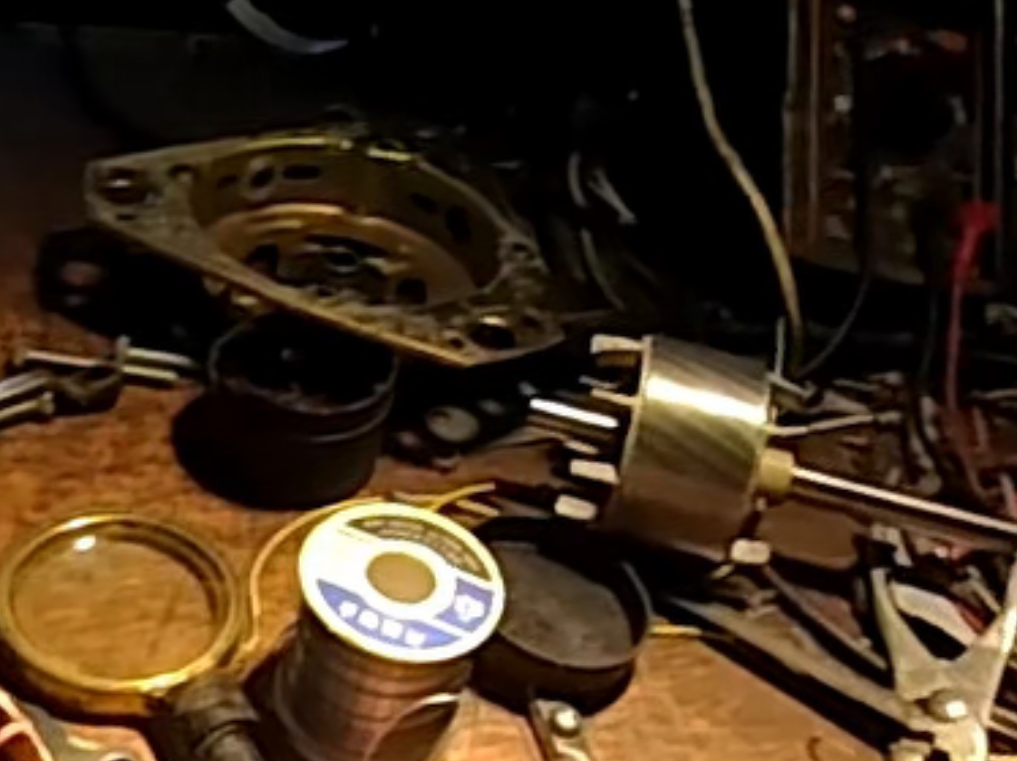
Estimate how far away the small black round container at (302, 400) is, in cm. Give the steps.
Edges: (182, 411), (392, 411)
True size ~ 6.6 cm
Size in the image = 392 - 182 = 210 px
Focal length ~ 1530 px
Distance = focal length * true size / size in the image = 1530 * 6.6 / 210 = 48.1 cm
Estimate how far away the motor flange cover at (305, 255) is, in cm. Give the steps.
Edges: (90, 162), (569, 336)
True size ~ 18.7 cm
Size in the image = sqrt((569 - 90)**2 + (336 - 162)**2) = 510 px
Distance = focal length * true size / size in the image = 1530 * 18.7 / 510 = 56.1 cm
